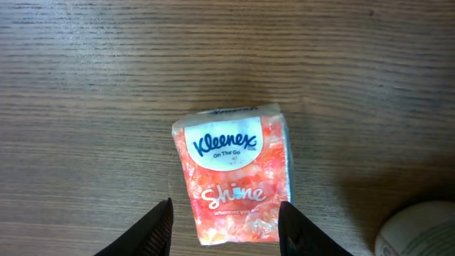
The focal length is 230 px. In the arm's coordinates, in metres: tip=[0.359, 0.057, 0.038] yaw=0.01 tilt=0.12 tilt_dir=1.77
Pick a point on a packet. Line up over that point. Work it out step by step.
Packet: at (231, 141)
Going straight down, the gripper lands at: (225, 186)
Gap right in the picture ~ 0.002 m
Gap up in the picture ~ 0.024 m
Picture right, in the arm's axes = (cos(yaw), sin(yaw)) = (cos(0.01), sin(0.01)) = (1.000, 0.010)
Picture up, in the arm's axes = (-sin(yaw), cos(yaw)) = (-0.010, 1.000)
Move = gap right * picture right + gap up * picture up = 0.002 * (1.000, 0.010) + 0.024 * (-0.010, 1.000) = (0.002, 0.024) m
New position = tip + move = (0.359, 0.057) + (0.002, 0.024) = (0.361, 0.081) m
Length of the move = sqrt(0.002**2 + 0.024**2) = 0.024 m
Already lined up (within 0.02 m)? 0.024 >= 0.02, so no
